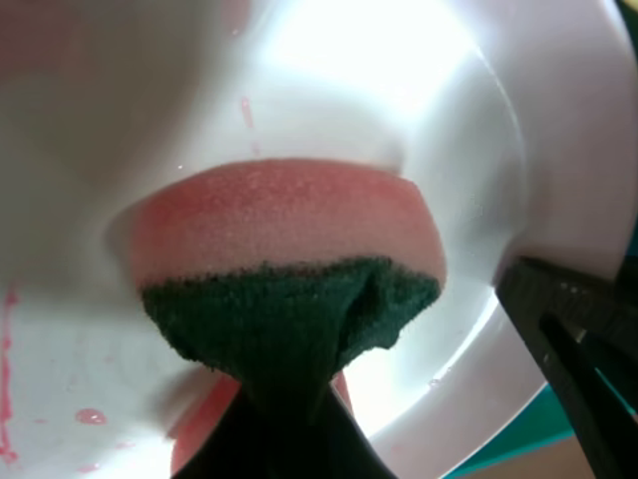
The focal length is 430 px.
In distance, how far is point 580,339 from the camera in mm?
114

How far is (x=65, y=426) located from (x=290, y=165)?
0.278 feet

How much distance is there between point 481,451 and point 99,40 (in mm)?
189

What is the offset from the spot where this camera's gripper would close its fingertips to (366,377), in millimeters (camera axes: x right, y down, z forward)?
(22, 7, 35)

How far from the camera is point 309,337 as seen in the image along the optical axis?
65 millimetres

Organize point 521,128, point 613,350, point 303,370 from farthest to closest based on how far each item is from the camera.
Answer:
point 613,350
point 521,128
point 303,370

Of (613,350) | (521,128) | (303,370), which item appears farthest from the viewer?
(613,350)

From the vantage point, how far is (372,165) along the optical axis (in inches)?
3.46

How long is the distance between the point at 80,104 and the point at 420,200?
0.07 metres

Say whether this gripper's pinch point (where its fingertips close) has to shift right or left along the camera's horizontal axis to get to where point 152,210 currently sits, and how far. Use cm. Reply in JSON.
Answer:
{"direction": "left", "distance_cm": 2.2}

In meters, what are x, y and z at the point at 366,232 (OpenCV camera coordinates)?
(0.007, -0.001, 0.070)

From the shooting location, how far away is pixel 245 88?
71 millimetres

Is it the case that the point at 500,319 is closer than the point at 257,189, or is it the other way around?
the point at 257,189

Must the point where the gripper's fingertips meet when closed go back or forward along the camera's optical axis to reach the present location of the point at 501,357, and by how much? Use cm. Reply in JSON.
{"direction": "forward", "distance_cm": 3.9}

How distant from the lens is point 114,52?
2.41 inches

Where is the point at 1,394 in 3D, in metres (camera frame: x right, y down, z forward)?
(-0.069, 0.034, 0.088)

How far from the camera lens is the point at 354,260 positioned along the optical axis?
6.7cm

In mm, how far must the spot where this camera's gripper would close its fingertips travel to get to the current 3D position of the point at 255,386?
29

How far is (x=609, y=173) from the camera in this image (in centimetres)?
9.1

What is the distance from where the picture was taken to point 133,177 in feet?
0.24

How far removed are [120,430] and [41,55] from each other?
0.298 ft

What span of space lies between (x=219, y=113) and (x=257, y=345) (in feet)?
0.13

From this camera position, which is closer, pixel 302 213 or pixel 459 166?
pixel 302 213

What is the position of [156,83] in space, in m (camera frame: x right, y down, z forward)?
(-0.025, -0.024, 0.065)

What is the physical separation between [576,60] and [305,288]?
6.0cm

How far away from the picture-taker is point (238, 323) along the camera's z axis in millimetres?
64
